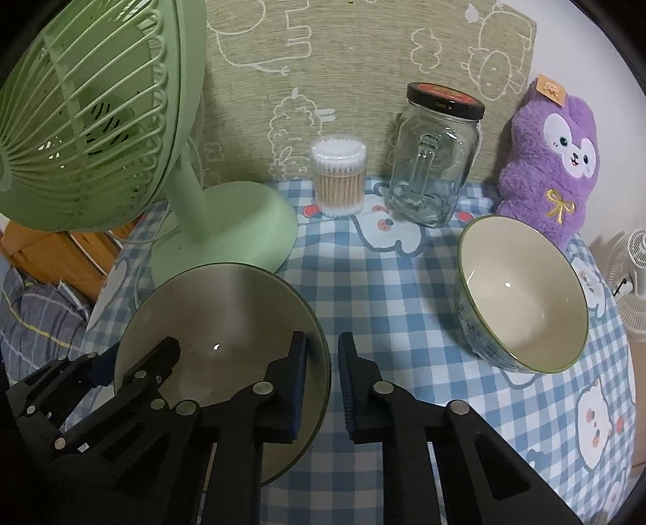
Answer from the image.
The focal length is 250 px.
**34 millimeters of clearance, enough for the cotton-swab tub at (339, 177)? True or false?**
false

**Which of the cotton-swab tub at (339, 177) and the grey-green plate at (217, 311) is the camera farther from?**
the cotton-swab tub

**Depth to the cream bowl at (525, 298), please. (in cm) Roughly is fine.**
16 centimeters

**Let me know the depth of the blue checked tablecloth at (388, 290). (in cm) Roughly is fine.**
21 centimeters

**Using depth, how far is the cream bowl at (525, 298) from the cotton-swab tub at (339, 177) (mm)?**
202 millimeters

